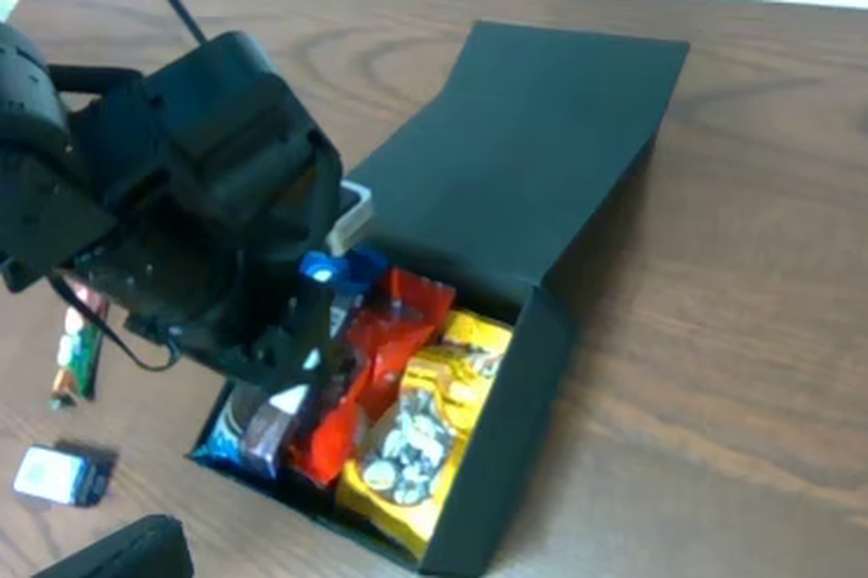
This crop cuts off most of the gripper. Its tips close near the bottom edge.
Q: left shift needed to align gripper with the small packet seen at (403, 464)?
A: yes
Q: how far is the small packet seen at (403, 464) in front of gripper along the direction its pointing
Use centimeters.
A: 32.0 centimeters
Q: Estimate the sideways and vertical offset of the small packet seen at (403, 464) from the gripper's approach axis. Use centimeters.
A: left by 9.5 centimeters and down by 22.7 centimeters
